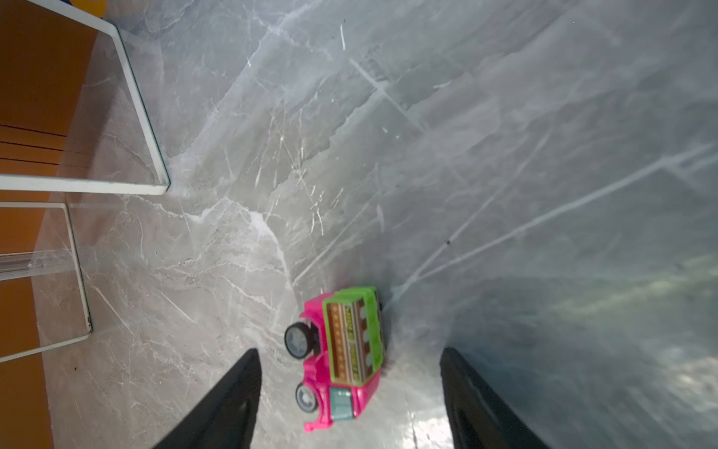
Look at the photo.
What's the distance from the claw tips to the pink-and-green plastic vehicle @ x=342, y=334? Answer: Roughly 1.0cm.
